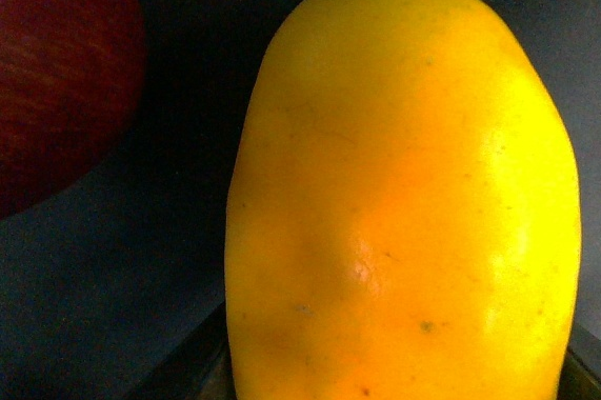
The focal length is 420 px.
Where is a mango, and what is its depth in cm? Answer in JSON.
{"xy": [400, 221], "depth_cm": 6.0}
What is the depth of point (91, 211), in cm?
11.4
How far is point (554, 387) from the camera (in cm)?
6.9
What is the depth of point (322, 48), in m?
0.064
